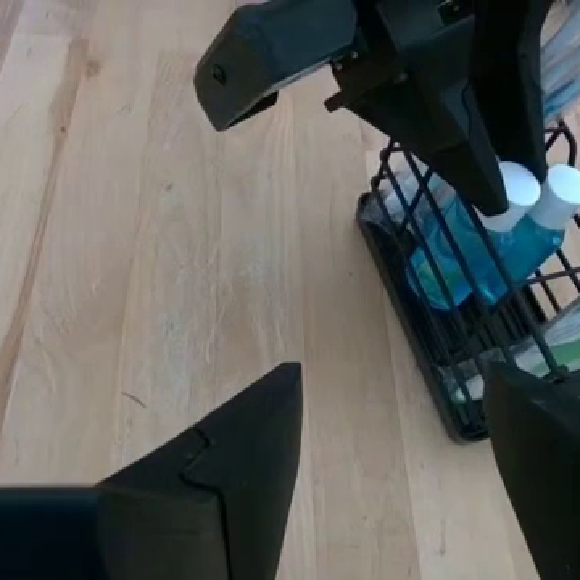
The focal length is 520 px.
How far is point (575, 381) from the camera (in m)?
0.188
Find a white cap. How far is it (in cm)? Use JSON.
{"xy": [567, 186], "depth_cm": 22.6}
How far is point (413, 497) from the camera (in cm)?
25.0
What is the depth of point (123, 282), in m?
0.275
